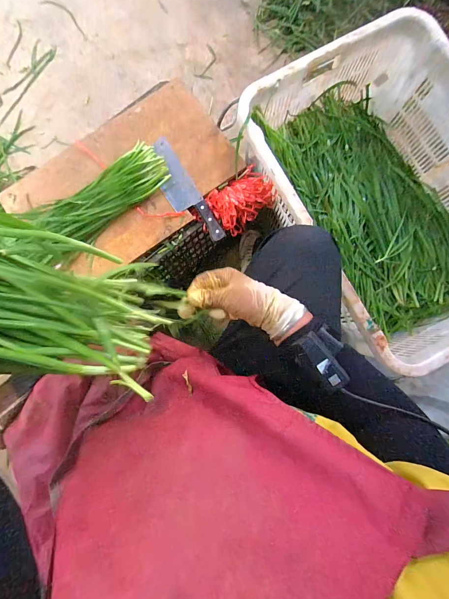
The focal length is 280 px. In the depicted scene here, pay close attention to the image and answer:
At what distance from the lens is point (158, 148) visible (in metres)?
0.637

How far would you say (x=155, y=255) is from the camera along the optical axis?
623 mm

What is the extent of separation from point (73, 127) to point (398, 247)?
3.536 feet

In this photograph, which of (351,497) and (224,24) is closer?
(351,497)

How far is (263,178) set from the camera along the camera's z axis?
65.2cm

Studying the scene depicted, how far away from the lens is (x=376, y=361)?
1.768 feet

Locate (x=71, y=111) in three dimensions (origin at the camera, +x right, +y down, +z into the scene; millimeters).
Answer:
(-524, -638, 956)

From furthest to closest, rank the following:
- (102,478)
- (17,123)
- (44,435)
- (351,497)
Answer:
(17,123)
(44,435)
(102,478)
(351,497)

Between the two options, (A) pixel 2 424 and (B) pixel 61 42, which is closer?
(A) pixel 2 424

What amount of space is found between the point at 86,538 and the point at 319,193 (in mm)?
758

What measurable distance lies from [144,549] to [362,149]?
3.043 feet

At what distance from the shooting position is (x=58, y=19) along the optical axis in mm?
994

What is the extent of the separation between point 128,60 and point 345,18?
0.754 meters

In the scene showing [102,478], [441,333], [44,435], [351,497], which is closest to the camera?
[351,497]

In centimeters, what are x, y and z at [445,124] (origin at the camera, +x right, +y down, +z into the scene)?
(54.4, -42.8, 71.6)

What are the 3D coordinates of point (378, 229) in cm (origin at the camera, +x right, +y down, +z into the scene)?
(39.6, -17.9, 73.0)

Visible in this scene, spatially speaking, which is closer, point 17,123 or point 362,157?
point 362,157

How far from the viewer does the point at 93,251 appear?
0.276m

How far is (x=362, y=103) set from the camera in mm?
826

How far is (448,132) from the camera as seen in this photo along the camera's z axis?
0.715 meters

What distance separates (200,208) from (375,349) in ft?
1.507

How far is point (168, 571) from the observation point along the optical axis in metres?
0.163

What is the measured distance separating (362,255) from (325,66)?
0.446 m
